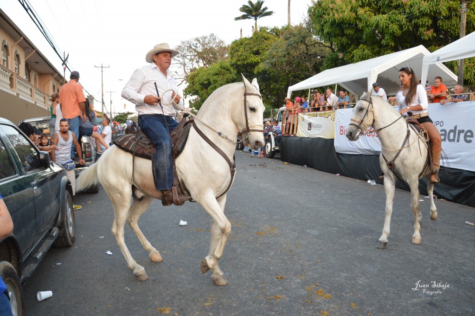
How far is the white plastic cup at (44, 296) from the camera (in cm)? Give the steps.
Edge pixels: (36, 296), (52, 292)
Real size ≈ 16.7 cm
Size in the image = √((52 - 36)² + (296 - 292)²) = 16 px
Focal length ≈ 350 px
Depth = focal length × real size / size in the image = 350 × 16.7 / 16 = 365.3 cm
